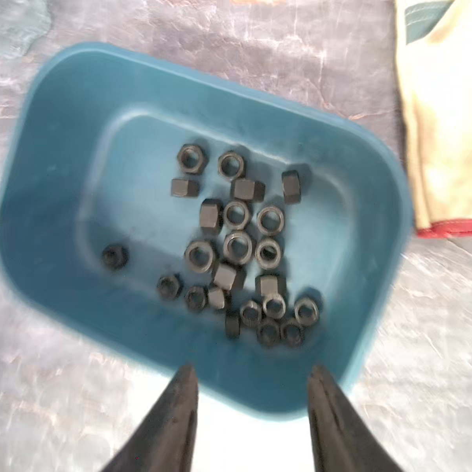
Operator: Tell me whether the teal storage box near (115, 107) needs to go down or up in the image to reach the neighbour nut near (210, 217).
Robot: down
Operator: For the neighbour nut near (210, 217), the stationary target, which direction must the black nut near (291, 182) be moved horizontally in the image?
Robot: left
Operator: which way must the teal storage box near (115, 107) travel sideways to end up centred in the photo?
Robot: right
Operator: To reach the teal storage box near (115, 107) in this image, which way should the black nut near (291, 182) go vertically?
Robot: up
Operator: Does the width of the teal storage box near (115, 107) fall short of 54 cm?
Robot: yes
